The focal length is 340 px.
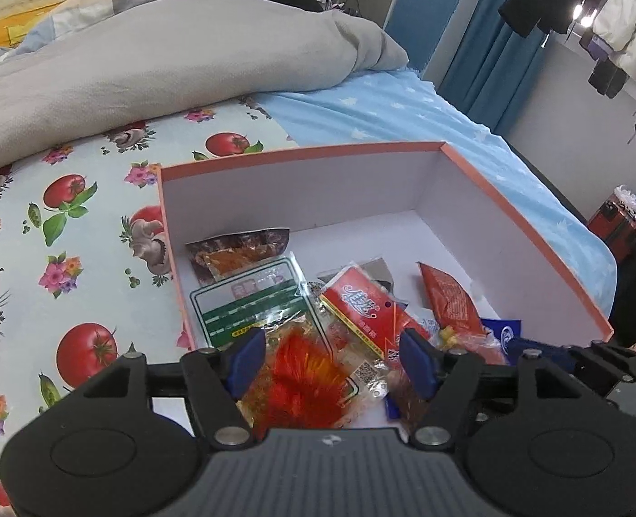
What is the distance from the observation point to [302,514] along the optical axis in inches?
1.62

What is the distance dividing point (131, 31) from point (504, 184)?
0.849m

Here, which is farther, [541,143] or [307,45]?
[541,143]

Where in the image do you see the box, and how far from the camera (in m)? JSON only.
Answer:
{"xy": [520, 225], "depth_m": 0.324}

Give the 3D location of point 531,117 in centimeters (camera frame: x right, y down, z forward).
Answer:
(144.3, -95.8, 183.4)

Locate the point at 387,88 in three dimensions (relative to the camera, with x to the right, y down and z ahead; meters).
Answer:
(0.174, -0.436, 0.782)

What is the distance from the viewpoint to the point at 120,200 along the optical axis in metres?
0.377

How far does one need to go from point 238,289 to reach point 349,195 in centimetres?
17.4

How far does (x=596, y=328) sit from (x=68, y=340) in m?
0.518

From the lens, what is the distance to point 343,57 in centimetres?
69.6

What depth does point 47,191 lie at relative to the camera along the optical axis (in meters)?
0.358

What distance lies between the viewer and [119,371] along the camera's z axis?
0.270ft

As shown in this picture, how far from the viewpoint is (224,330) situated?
11.38 inches

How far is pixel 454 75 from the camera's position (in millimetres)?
2081

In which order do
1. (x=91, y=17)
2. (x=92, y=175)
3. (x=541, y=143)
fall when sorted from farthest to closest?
(x=541, y=143) > (x=91, y=17) > (x=92, y=175)

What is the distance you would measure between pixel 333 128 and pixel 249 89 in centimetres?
18.2

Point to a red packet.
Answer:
(307,389)

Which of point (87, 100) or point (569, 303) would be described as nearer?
point (569, 303)

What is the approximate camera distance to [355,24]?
2.334 feet
